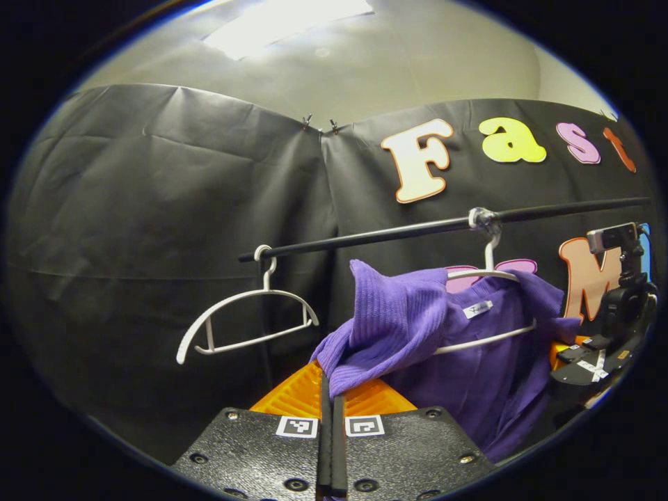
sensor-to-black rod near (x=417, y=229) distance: 27.1 centimeters
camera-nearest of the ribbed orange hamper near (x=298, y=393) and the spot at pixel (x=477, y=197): the ribbed orange hamper near (x=298, y=393)
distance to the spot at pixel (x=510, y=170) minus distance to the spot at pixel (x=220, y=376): 9.4 centimeters
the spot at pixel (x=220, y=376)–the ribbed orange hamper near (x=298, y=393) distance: 43.2 centimeters
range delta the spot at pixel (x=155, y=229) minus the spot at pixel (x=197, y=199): -8.8 centimeters
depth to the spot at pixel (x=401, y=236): 28.3 centimeters
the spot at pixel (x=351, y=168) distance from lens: 80.2 centimeters
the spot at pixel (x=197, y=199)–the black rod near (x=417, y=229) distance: 45.8 centimeters
